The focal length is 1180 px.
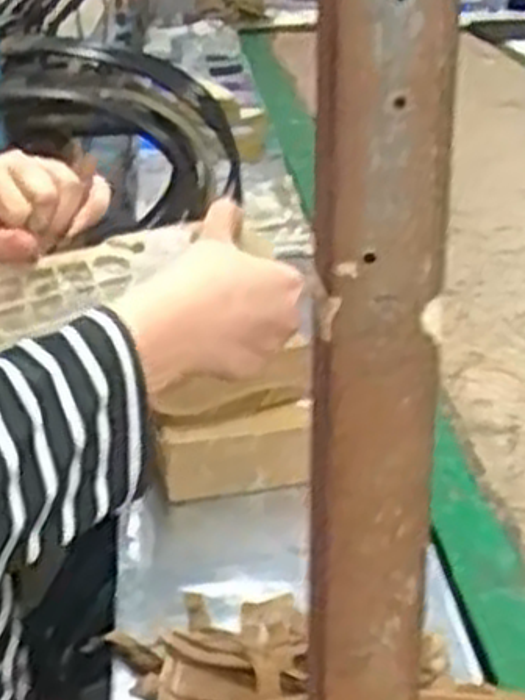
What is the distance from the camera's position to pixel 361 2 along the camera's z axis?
25.6 centimetres

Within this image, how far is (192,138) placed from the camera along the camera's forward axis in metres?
1.346

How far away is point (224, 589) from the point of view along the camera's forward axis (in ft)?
3.530

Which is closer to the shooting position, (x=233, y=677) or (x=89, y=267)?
(x=89, y=267)

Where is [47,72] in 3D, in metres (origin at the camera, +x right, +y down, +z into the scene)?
(-0.249, -0.321, 1.356)

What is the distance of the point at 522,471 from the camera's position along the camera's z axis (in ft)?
4.170

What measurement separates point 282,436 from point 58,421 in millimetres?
613

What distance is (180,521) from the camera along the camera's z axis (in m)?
1.213

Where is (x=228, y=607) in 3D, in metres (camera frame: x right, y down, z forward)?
(-0.030, 0.225, 1.044)

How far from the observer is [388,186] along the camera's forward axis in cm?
27.7

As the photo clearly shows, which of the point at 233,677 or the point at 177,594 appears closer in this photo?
the point at 233,677

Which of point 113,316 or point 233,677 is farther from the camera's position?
point 233,677

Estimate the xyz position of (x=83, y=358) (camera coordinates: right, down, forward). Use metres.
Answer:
(-0.091, 0.004, 0.599)

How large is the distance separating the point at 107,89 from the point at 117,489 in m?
0.811

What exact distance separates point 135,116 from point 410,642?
1077 millimetres

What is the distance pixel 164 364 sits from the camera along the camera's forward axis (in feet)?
2.145

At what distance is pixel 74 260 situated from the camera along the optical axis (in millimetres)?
708

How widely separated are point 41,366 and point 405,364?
325mm

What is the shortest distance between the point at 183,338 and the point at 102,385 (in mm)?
62

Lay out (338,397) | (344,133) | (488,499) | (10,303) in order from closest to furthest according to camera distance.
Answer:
(344,133) < (338,397) < (10,303) < (488,499)

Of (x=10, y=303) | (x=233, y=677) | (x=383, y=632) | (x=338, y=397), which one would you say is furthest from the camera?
(x=233, y=677)

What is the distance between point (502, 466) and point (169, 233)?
2.249 feet

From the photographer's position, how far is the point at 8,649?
763 mm
